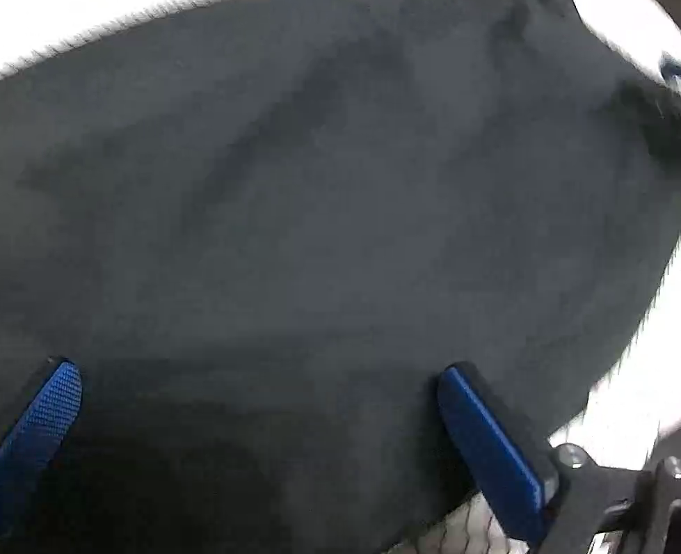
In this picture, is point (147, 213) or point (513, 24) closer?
point (147, 213)

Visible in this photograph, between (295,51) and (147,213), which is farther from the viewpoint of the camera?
(295,51)

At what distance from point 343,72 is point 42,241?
174 mm

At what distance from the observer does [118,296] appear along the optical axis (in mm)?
137

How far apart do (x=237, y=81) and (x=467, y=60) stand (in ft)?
0.486

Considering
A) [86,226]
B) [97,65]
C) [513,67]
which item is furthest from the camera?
[513,67]

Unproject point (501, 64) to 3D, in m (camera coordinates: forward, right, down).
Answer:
(0.251, 0.113, -0.136)

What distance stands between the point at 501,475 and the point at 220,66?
0.217 m

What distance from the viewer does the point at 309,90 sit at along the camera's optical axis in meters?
0.207

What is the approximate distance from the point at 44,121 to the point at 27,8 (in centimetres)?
19.0

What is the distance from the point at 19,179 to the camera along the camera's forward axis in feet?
0.488

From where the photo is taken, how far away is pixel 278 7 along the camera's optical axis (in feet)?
0.791

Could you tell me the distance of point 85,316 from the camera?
0.130 m

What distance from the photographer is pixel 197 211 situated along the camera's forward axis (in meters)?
0.160

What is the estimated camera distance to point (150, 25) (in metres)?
0.215

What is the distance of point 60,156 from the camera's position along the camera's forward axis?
6.24 inches

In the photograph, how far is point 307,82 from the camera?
210mm

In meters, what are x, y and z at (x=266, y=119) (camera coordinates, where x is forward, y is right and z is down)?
(0.191, -0.033, -0.073)

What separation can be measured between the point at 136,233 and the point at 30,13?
266 mm

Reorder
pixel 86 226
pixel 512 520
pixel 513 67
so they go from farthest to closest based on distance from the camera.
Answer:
1. pixel 513 67
2. pixel 86 226
3. pixel 512 520

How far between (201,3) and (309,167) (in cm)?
15.9

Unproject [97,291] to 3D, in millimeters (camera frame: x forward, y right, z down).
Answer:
(136, -84, 6)

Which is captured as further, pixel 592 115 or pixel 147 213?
pixel 592 115
